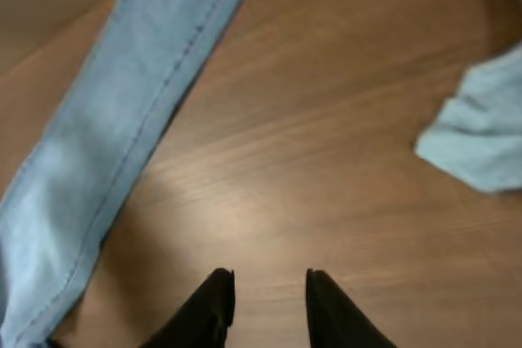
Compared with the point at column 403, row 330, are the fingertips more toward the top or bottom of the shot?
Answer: top
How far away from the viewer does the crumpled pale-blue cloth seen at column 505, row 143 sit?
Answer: about 22.0 cm
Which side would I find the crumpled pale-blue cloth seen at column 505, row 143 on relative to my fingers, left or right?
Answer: right
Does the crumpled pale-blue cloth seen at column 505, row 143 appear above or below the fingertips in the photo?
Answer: above
